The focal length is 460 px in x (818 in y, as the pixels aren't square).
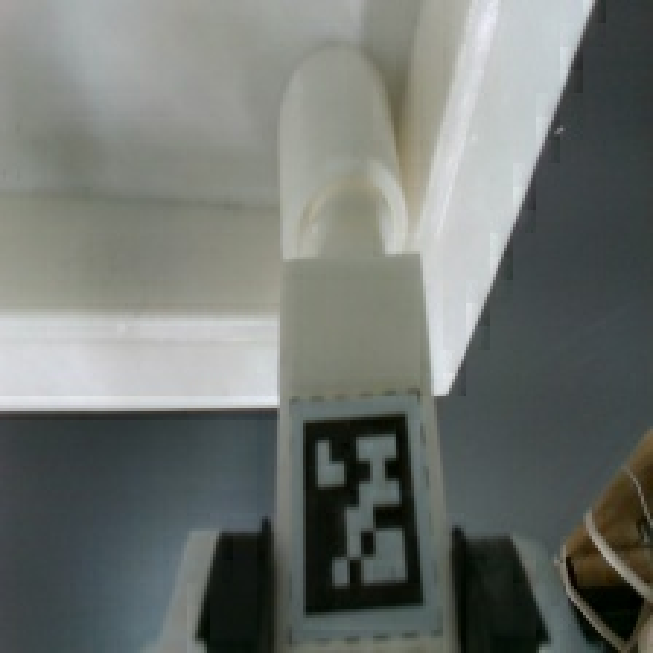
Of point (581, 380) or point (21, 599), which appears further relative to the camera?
point (21, 599)

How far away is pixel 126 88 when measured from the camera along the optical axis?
0.123 m

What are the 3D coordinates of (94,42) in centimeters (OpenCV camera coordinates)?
(-5.9, -3.9, 11.6)

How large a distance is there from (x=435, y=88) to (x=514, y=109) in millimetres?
18

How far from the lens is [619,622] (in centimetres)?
218.8

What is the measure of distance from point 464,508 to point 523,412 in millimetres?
62

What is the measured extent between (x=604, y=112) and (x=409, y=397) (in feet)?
0.364

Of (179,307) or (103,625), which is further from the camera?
(103,625)

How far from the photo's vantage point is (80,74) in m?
0.119

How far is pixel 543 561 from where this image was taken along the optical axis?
0.073m

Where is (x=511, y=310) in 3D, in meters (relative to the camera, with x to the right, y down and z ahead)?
(0.075, -0.003, 0.193)

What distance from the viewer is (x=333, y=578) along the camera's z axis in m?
0.075

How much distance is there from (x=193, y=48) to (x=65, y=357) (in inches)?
2.42

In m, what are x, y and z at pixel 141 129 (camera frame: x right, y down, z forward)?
(-0.053, -0.030, 0.129)

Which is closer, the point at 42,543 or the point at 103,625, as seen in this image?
the point at 42,543

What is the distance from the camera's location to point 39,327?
0.407 feet

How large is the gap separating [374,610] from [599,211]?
14.2cm

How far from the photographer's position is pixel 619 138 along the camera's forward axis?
15.5 cm

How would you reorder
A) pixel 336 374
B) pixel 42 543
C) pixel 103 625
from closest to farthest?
pixel 336 374 < pixel 42 543 < pixel 103 625

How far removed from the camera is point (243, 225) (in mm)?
142

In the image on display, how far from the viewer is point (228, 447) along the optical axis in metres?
0.221

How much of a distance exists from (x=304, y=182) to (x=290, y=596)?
55 millimetres

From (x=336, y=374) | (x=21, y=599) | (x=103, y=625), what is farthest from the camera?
(x=103, y=625)
